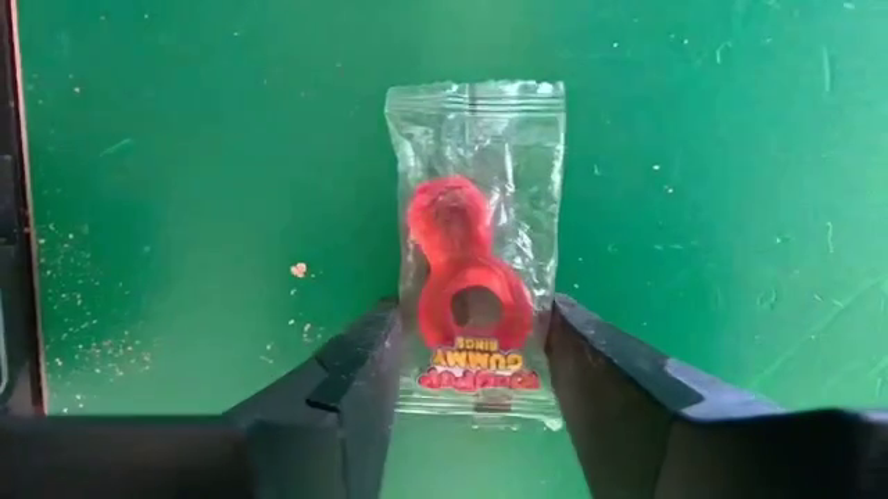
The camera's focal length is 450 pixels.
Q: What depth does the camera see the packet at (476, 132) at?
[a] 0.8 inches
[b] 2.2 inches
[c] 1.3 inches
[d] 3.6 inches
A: d
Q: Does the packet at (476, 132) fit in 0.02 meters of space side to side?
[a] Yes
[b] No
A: b
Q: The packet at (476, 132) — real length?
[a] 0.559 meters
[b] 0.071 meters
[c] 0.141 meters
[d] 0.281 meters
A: b
